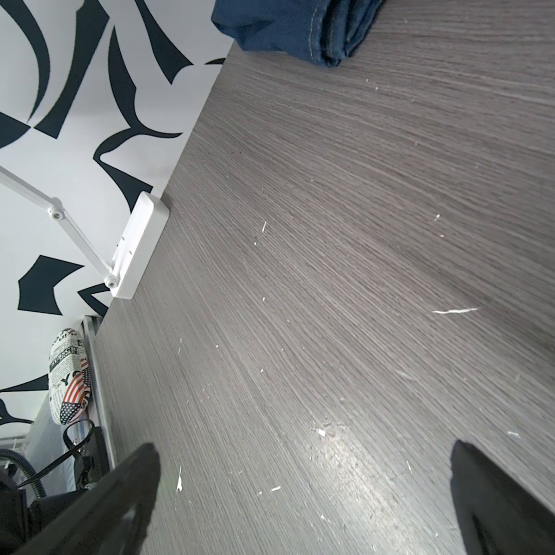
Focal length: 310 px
[request] Tell me the horizontal and vertical moves to align the end effector with the denim skirt at pixel (304, 29). I need it in centimeters. Count right and down as positive.
[reply] (-0.8, -15.0)
[request] How far must I push the gripper forward so the fingertips line up with the denim skirt at pixel (304, 29), in centimeters?
[reply] 27.4
